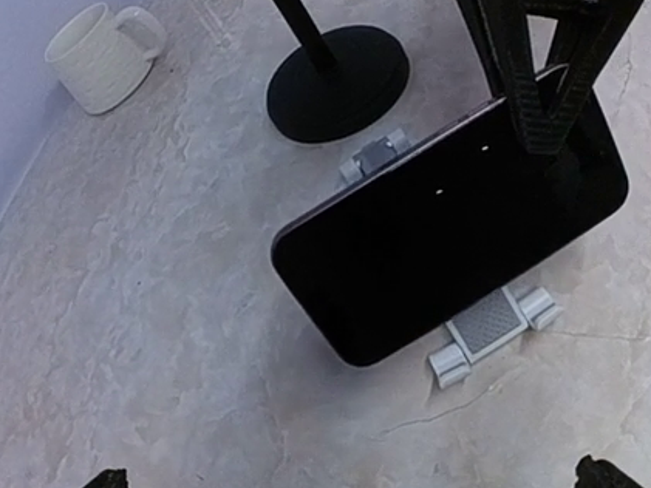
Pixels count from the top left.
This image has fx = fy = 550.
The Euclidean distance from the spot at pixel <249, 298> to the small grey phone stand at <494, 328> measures 154 mm.
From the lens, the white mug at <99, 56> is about 500 mm away.
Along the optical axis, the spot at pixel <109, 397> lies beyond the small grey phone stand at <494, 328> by 97 mm.
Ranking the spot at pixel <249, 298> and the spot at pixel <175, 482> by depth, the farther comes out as the spot at pixel <249, 298>.
